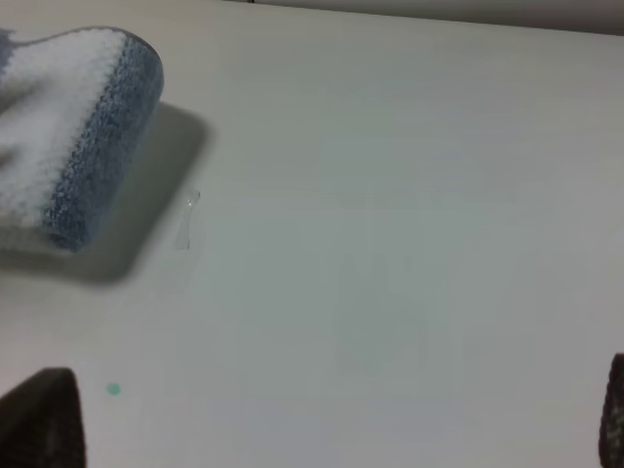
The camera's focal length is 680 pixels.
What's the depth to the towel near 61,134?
Somewhere near 43.4 cm.
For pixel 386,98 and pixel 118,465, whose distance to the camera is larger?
I'd go with pixel 386,98.
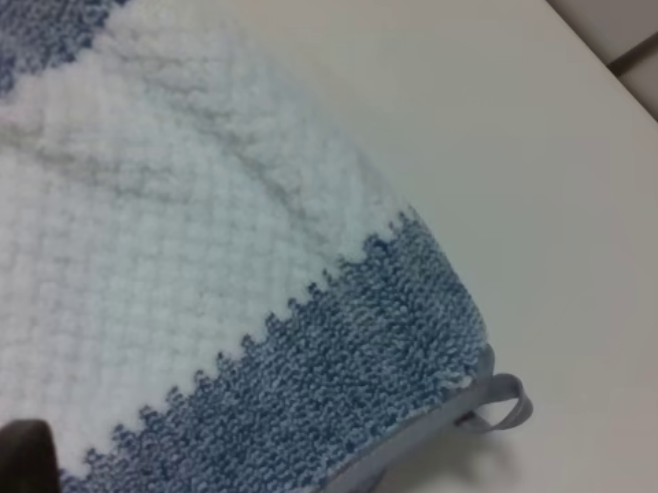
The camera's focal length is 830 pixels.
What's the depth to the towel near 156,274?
Somewhere near 23.8 cm.
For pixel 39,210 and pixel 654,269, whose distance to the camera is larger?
I'd go with pixel 654,269.
